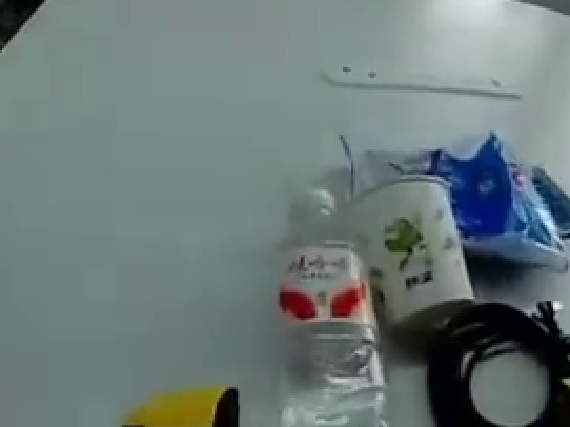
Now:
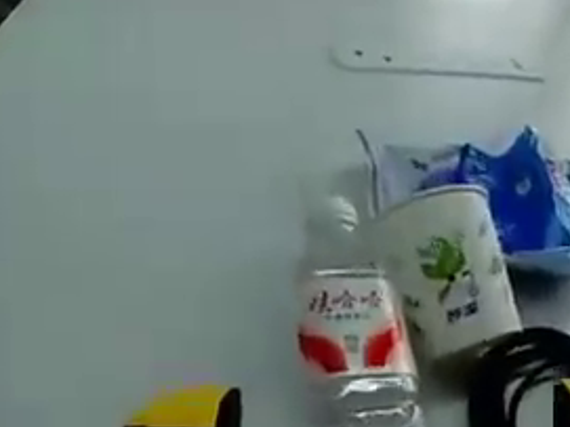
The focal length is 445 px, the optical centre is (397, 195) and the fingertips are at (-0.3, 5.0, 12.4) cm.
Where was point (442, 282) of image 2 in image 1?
[402, 255]
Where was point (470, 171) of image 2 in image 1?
[440, 173]
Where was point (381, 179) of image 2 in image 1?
[358, 178]
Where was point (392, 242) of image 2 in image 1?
[362, 223]
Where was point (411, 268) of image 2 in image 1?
[377, 244]
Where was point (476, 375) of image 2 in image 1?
[436, 345]
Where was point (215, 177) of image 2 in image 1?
[211, 173]
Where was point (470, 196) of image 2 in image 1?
[431, 186]
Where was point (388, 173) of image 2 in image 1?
[365, 174]
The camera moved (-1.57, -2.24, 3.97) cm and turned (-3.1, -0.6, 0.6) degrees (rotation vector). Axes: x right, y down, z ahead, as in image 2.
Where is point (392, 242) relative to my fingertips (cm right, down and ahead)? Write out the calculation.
Same point in image 1: (362, 223)
Lens distortion: small
Corrected for the turn = (362, 223) rotated by (3.1, 0.6, -0.6) degrees = (367, 199)
Disparity in y = 199 - 242 = -43 px
Pixels from centre = 199 - 195 = 4 px
Depth = (focal length · move down - pixels from centre · move ahead) / disparity = (445 · (-2.24) - 4 · 3.97) / (-43) = (-996.8 - 15.88) / (-43) = -1012.68 / (-43) = 23.6 cm
Right of the camera = (x - centre x) · depth / focal length = (392 - 397) · 23.6 / 445 = -0.3 cm
Down from the camera = (y - centre y) · depth / focal length = (242 - 195) · 23.6 / 445 = 2.5 cm
From the fingertips = (right, down, depth) - fingertips = (-0.3, 2.5, 23.6) - (-0.3, 5.0, 12.4) = (0.0, -2.5, 11.2) cm
Between the fingers? no
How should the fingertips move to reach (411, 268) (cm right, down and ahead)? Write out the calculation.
Same point in image 1: (377, 244)
Lens distortion: small
Corrected for the turn = (377, 244) rotated by (3.1, 0.6, -0.6) degrees = (382, 220)
Disparity in y = 220 - 268 = -48 px
Pixels from centre = 220 - 195 = 25 px
Depth = (focal length · move down - pixels from centre · move ahead) / disparity = (445 · (-2.24) - 25 · 3.97) / (-48) = (-996.8 - 99.25) / (-48) = -1096.05 / (-48) = 22.8 cm
Right of the camera = (x - centre x) · depth / focal length = (411 - 397) · 22.8 / 445 = 0.7 cm
Down from the camera = (y - centre y) · depth / focal length = (268 - 195) · 22.8 / 445 = 3.7 cm
From the fingertips = (right, down, depth) - fingertips = (0.7, 3.7, 22.8) - (-0.3, 5.0, 12.4) = (1.0, -1.3, 10.4) cm
Between the fingers? no
